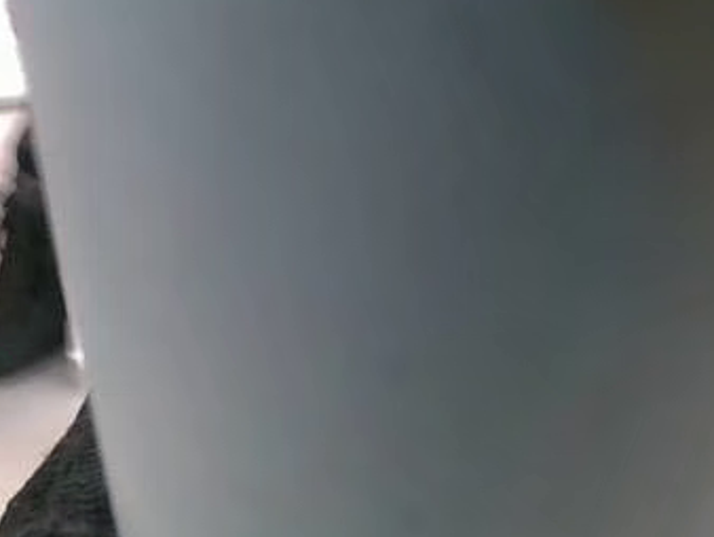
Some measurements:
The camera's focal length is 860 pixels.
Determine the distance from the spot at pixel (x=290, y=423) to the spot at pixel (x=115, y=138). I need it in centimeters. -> 2.1 cm
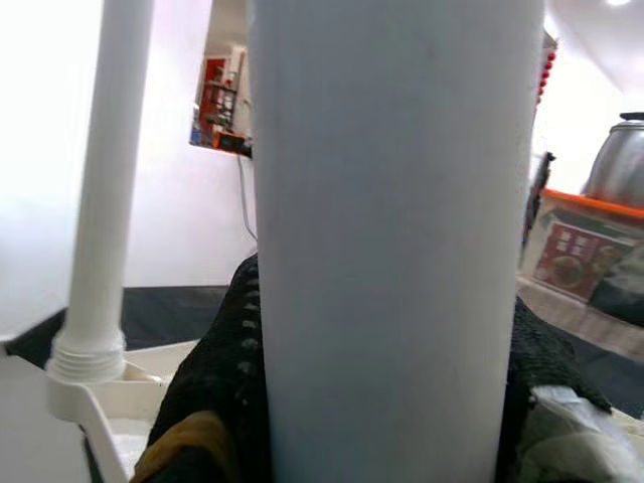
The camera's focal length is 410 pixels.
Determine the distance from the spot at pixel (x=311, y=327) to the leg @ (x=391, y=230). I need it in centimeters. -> 1.6 cm
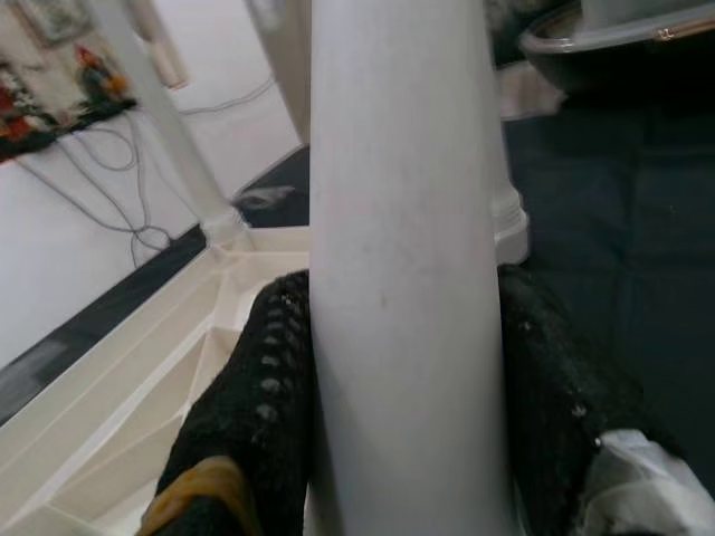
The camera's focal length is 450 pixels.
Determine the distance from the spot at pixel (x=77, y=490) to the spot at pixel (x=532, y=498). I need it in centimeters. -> 32.5 cm
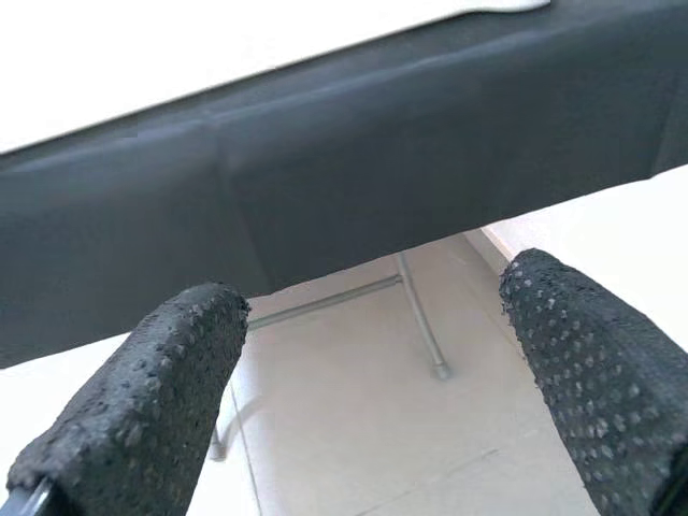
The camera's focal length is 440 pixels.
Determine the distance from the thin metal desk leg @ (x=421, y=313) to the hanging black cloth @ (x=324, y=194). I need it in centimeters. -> 75.4 cm
